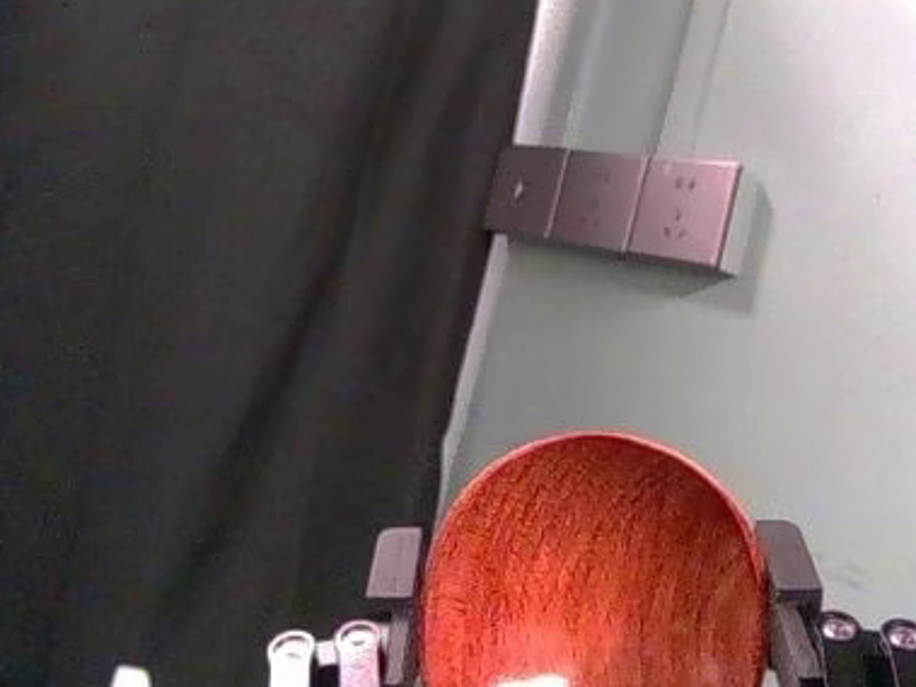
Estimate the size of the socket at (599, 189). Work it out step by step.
True size ≈ 8.5 cm
Edge pixels: (586, 246), (609, 152)
Size in pixels = √((609 - 586)² + (246 - 152)²) = 97 px
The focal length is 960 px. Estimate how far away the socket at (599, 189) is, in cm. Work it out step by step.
Distance from the camera = focal length · true size / size in pixels = 960 · 8.5 / 97 = 84.1 cm
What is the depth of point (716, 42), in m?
0.84
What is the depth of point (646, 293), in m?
0.83
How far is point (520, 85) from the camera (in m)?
0.94
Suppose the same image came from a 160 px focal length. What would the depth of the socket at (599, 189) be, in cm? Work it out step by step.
Distance from the camera = focal length · true size / size in pixels = 160 · 8.5 / 97 = 14.0 cm
